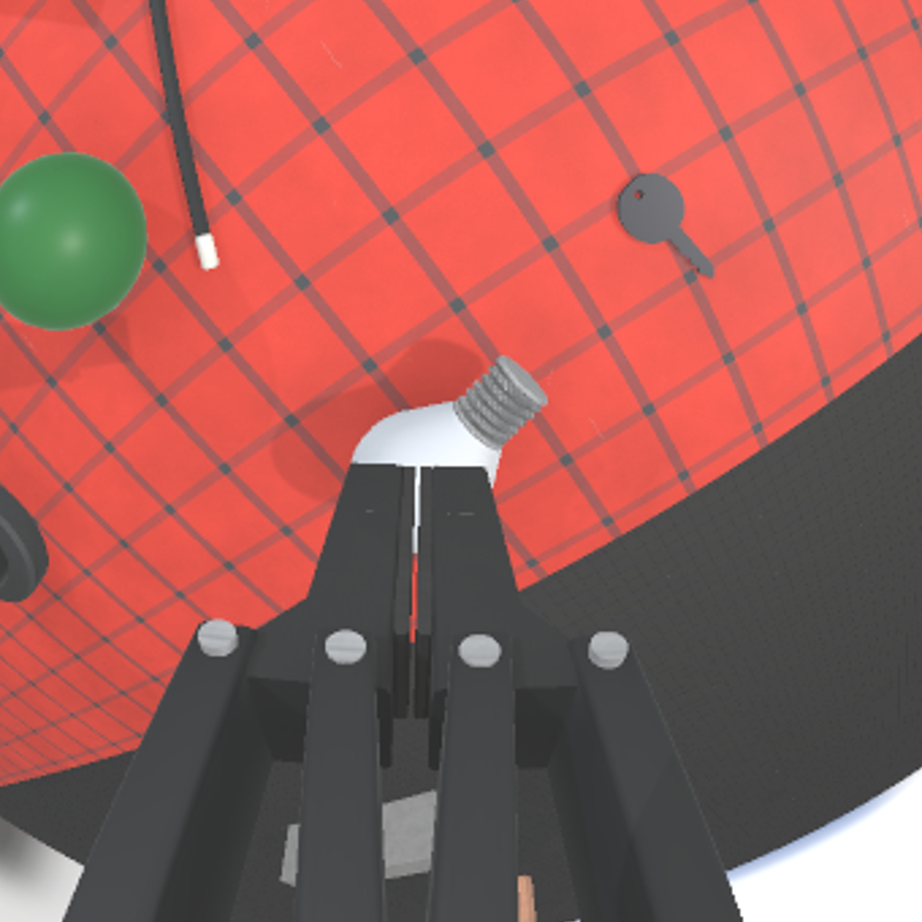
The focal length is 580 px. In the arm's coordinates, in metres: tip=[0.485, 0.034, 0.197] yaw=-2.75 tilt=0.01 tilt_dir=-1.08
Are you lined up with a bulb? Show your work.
Bulb: pixel (456, 427)
Where the gripper would land: (423, 302)
Error right in the picture ≈ 0.014 m
Error up in the picture ≈ -0.035 m
Picture right, in the arm's axes = (cos(yaw), sin(yaw)) = (cos(-2.75), sin(-2.75)) = (-0.924, -0.382)
Picture up, in the arm's axes = (-sin(yaw), cos(yaw)) = (0.382, -0.924)
Move = error right · picture right + error up · picture up = 0.014 · (-0.924, -0.382) + (-0.035) · (0.382, -0.924) = (-0.026, 0.027) m
New position = tip + move = (0.485, 0.034) + (-0.026, 0.027) = (0.459, 0.061) m
Distance to move = √((-0.026)² + 0.027²) = 0.037 m
Lined up (within 0.02 m)? 0.037 ≥ 0.02, so no
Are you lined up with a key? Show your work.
Key: pixel (657, 218)
Where the gripper would land: (423, 302)
Error right in the picture ≈ 0.092 m
Error up in the picture ≈ 0.042 m
Picture right, in the arm's axes = (cos(yaw), sin(yaw)) = (cos(-2.75), sin(-2.75)) = (-0.924, -0.382)
Picture up, in the arm's axes = (-sin(yaw), cos(yaw)) = (0.382, -0.924)
Move = error right · picture right + error up · picture up = 0.092 · (-0.924, -0.382) + 0.042 · (0.382, -0.924) = (-0.069, -0.074) m
New position = tip + move = (0.485, 0.034) + (-0.069, -0.074) = (0.416, -0.040) m
Distance to move = √((-0.069)² + (-0.074)²) = 0.101 m
Lined up (within 0.02 m)? 0.101 ≥ 0.02, so no
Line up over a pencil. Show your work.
Pencil: pixel (177, 112)
Where the gripper would land: (423, 302)
Error right in the picture ≈ -0.098 m
Error up in the picture ≈ 0.078 m
Picture right, in the arm's axes = (cos(yaw), sin(yaw)) = (cos(-2.75), sin(-2.75)) = (-0.924, -0.382)
Picture up, in the arm's axes = (-sin(yaw), cos(yaw)) = (0.382, -0.924)
Move = error right · picture right + error up · picture up = -0.098 · (-0.924, -0.382) + 0.078 · (0.382, -0.924) = (0.120, -0.035) m
New position = tip + move = (0.485, 0.034) + (0.120, -0.035) = (0.605, -0.001) m
Distance to move = √(0.120² + (-0.035)²) = 0.125 m
Lined up before moving (within 0.02 m)? 0.125 ≥ 0.02, so no
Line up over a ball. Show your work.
Ball: pixel (63, 239)
Where the gripper would land: (423, 302)
Error right in the picture ≈ -0.118 m
Error up in the picture ≈ 0.038 m
Picture right, in the arm's axes = (cos(yaw), sin(yaw)) = (cos(-2.75), sin(-2.75)) = (-0.924, -0.382)
Picture up, in the arm's axes = (-sin(yaw), cos(yaw)) = (0.382, -0.924)
Move = error right · picture right + error up · picture up = -0.118 · (-0.924, -0.382) + 0.038 · (0.382, -0.924) = (0.124, 0.010) m
New position = tip + move = (0.485, 0.034) + (0.124, 0.010) = (0.609, 0.044) m
Distance to move = √(0.124² + 0.010²) = 0.124 m
Lined up before moving (within 0.02 m)? 0.124 ≥ 0.02, so no
